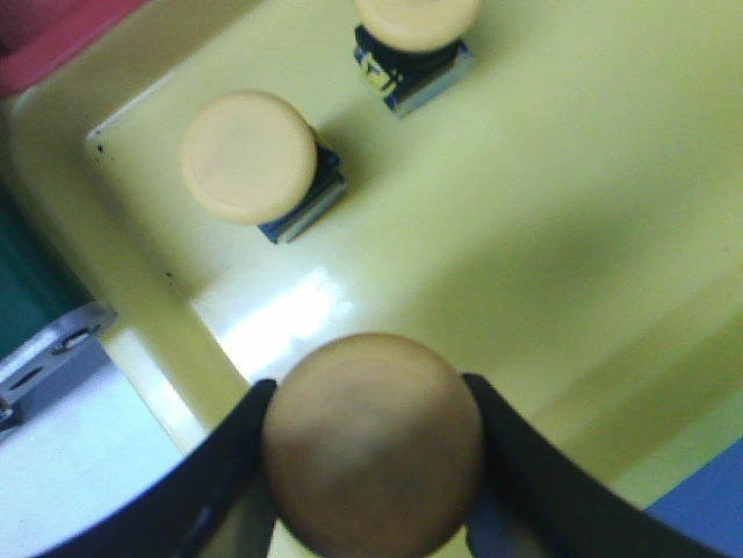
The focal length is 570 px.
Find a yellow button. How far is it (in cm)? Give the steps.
Position in the image: (249, 151)
Endpoints: (194, 121), (304, 194)
Span in the image = √((304 − 194)² + (194 − 121)²) = 132 px
Real span ≈ 3.7 cm
Distance from the camera = focal length × real span / span in the image = 570 × 3.7 / 132 = 16.0 cm
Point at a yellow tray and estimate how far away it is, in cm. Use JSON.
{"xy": [540, 227], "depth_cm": 23.0}
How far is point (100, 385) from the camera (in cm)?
23.7
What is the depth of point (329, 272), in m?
0.233
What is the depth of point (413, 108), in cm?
22.8
